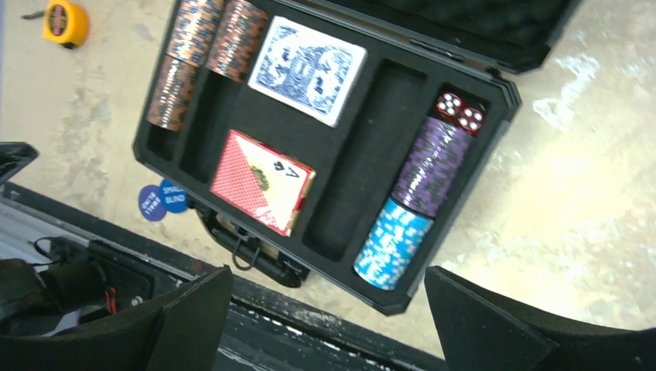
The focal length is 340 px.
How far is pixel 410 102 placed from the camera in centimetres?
28.4

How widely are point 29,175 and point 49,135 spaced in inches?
3.30

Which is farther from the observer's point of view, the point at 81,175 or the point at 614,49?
the point at 81,175

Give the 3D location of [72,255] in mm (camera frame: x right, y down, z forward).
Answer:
(-381, 95, 483)

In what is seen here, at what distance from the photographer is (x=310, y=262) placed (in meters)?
0.305

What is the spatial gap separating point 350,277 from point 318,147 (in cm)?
11.6

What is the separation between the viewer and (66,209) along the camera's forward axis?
19.59 inches

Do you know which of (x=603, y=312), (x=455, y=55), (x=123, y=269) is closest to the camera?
(x=455, y=55)

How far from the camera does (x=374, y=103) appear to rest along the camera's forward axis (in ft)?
0.958

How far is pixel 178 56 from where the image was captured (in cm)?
31.7

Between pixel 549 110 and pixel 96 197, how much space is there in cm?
55.9

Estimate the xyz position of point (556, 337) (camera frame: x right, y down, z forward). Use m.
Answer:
(0.041, 0.027, 0.061)

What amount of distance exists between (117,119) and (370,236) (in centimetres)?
38.5

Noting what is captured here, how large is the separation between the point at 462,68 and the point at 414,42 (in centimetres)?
4.2

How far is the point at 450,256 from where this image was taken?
31.4 centimetres

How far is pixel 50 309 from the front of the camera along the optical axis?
0.382 metres

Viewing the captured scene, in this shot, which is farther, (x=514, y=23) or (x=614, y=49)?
(x=614, y=49)

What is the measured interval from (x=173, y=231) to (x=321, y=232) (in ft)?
0.731

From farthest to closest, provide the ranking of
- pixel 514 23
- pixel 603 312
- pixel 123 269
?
1. pixel 123 269
2. pixel 603 312
3. pixel 514 23

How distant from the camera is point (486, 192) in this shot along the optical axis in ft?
0.979

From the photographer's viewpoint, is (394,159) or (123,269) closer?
(394,159)

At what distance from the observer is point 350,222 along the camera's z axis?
0.312m

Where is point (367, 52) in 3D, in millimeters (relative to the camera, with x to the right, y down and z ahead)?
(27, -110, 269)
